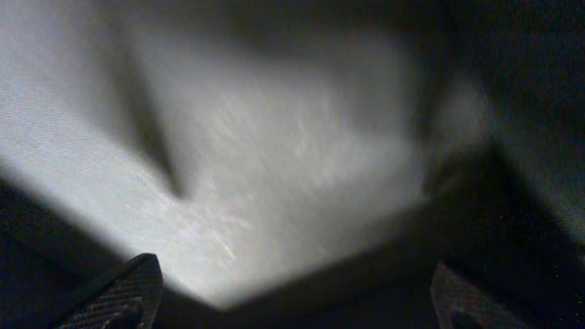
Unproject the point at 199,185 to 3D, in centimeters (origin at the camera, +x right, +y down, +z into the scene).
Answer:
(-3.6, 0.8, 11.2)

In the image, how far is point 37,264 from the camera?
0.435ft

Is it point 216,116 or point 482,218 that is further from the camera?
point 482,218

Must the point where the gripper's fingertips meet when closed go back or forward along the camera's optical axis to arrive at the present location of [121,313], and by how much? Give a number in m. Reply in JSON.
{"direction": "back", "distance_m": 0.019}

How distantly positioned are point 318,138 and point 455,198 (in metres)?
0.060

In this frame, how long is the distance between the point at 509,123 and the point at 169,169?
117mm

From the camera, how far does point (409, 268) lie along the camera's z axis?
0.135 metres

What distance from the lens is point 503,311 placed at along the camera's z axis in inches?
2.51

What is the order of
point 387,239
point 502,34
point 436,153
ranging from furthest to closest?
point 387,239
point 436,153
point 502,34

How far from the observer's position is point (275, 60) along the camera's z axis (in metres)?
0.088

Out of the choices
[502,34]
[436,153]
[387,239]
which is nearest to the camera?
[502,34]

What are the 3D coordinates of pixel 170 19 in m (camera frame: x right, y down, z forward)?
(-0.035, -0.040, 0.082)

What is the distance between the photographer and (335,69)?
8.9 centimetres

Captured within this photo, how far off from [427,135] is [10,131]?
14.2 centimetres

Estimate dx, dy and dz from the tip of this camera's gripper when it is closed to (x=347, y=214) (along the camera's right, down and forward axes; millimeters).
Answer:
(22, -14, 24)

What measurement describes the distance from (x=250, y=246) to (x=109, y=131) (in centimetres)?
7.0

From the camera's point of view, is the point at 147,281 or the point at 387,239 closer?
the point at 147,281

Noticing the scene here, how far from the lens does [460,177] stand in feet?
0.358

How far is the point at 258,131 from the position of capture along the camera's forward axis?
10.0 centimetres

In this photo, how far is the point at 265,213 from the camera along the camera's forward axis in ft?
0.390

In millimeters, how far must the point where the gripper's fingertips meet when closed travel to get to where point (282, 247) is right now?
34

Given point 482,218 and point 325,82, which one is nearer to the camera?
point 325,82

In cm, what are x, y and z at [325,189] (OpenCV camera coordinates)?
(1.2, 0.9, 11.3)

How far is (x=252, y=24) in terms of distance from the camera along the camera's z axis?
3.25 inches

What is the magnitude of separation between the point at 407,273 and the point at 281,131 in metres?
0.092

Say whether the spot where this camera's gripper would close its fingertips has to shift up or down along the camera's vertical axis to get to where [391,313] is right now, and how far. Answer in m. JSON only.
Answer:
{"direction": "down", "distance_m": 0.040}

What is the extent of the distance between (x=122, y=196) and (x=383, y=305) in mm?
129
